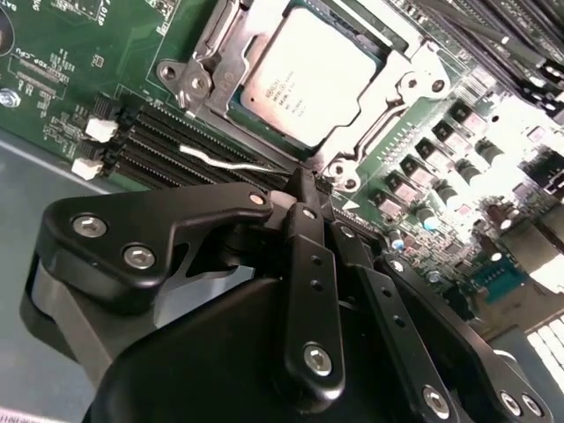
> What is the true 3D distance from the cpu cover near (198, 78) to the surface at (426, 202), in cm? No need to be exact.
They're about 12cm apart.
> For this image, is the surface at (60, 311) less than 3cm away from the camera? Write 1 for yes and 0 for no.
0
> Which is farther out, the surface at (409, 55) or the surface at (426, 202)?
The surface at (426, 202), by depth.
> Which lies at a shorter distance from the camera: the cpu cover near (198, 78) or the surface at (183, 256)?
That's the surface at (183, 256).
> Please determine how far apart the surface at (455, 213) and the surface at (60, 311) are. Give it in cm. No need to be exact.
They're about 17cm apart.
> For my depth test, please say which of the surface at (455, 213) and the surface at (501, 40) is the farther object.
The surface at (455, 213), I'd say.
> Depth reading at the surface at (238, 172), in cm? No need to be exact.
Roughly 16cm.
